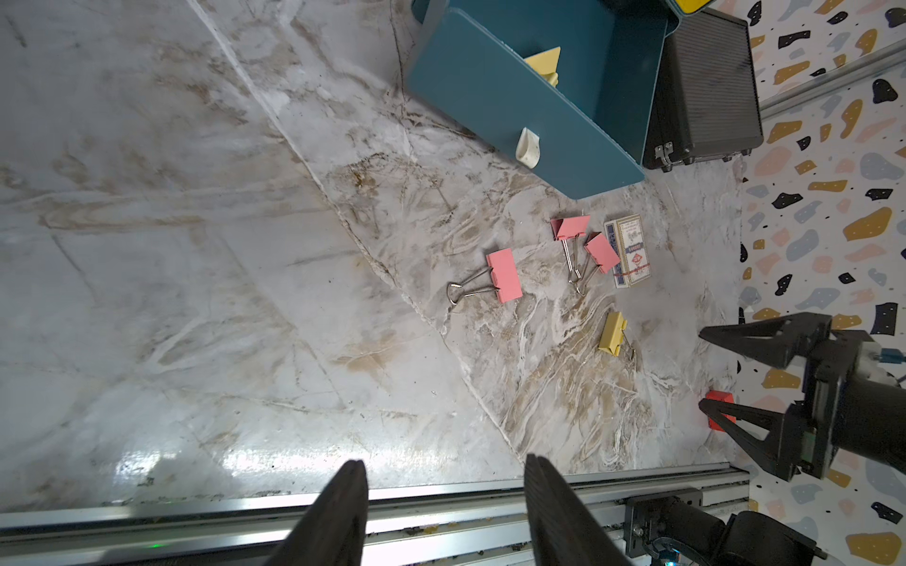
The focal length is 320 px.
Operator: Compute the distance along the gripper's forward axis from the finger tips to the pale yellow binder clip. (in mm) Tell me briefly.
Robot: 281 mm or so.
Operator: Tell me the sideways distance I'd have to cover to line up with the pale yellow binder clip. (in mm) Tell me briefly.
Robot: Roughly 213 mm right for the pale yellow binder clip.
